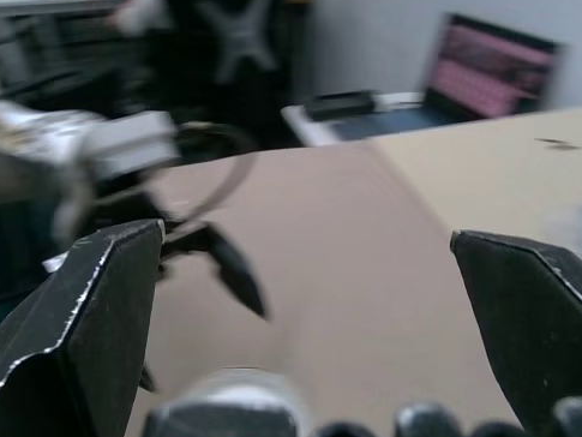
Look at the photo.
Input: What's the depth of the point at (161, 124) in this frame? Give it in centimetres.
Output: Approximately 28.2 cm.
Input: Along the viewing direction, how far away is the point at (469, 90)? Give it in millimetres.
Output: Maybe 989 mm.
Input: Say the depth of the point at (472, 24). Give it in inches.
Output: It's roughly 37.7 in from the lens.
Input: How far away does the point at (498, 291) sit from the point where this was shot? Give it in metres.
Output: Estimated at 0.086 m.
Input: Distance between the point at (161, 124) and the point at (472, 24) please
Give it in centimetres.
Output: I get 87.7 cm.
